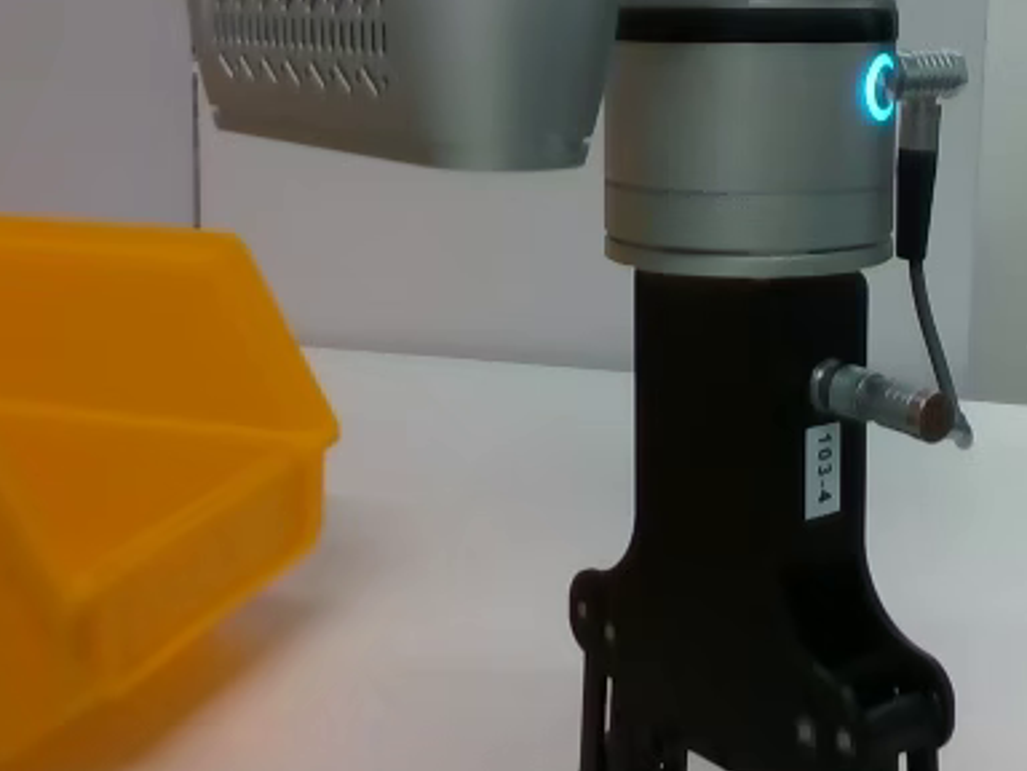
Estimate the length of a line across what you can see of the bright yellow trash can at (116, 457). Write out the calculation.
Physical size ≈ 16.5 cm
Edges: (116, 226), (116, 756)
Size in the image = 756 - 226 = 530 px
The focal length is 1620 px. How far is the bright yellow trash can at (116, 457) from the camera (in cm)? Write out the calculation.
Depth = focal length × physical size / size in the image = 1620 × 16.5 / 530 = 50.4 cm
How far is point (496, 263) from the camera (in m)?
0.833
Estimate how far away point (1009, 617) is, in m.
0.544
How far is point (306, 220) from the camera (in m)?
0.845
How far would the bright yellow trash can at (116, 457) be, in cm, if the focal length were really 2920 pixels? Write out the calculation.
Depth = focal length × physical size / size in the image = 2920 × 16.5 / 530 = 90.9 cm
